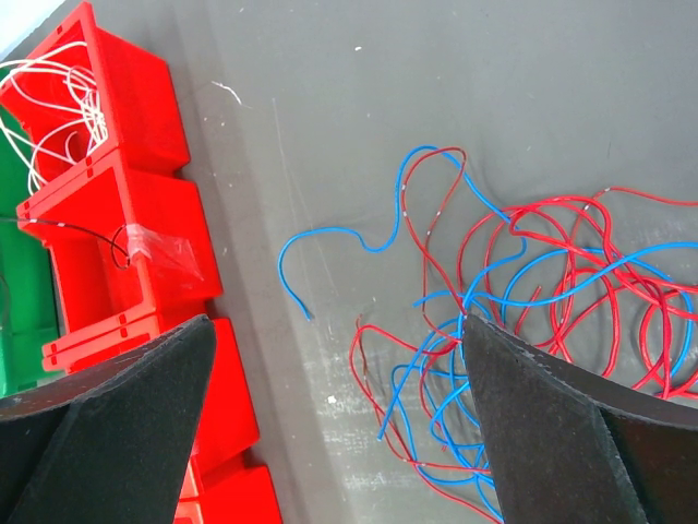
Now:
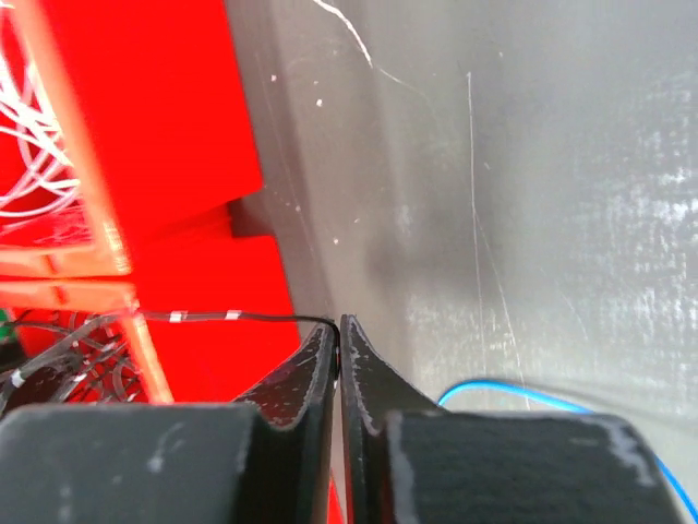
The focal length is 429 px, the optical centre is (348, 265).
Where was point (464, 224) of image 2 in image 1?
[279, 158]
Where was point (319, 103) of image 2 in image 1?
[222, 124]
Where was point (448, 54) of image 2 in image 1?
[266, 94]
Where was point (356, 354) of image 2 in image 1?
on the gripper
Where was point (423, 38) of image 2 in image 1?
[257, 91]
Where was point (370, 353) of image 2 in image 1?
on the gripper
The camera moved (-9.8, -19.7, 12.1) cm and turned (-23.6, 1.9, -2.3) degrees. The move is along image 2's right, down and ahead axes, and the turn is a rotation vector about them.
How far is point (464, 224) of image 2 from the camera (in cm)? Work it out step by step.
Same point in image 1: (279, 158)
Lens distortion: small
Corrected for the turn = (279, 158) rotated by (23.6, -1.9, 2.3) degrees = (256, -71)
Parallax in y = -71 − 224 = -295 px
Pixels from centre = -71 − 265 = -336 px
Depth = (focal length × move down − pixels from centre × move ahead) ÷ parallax = (429 × (-19.7) − (-336) × 12.1) ÷ (-295) = (-8451.3 − (-4065.6)) ÷ (-295) = -4385.7 ÷ (-295) = 14.9 cm
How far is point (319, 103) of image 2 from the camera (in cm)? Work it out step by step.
Same point in image 1: (222, 124)
Lens distortion: small
Corrected for the turn = (222, 124) rotated by (23.6, -1.9, 2.3) degrees = (180, -130)
Parallax in y = -130 − 103 = -233 px
Pixels from centre = -130 − 265 = -395 px
Depth = (focal length × move down − pixels from centre × move ahead) ÷ parallax = (429 × (-19.7) − (-395) × 12.1) ÷ (-233) = (-8451.3 − (-4779.5)) ÷ (-233) = -3671.8 ÷ (-233) = 15.8 cm
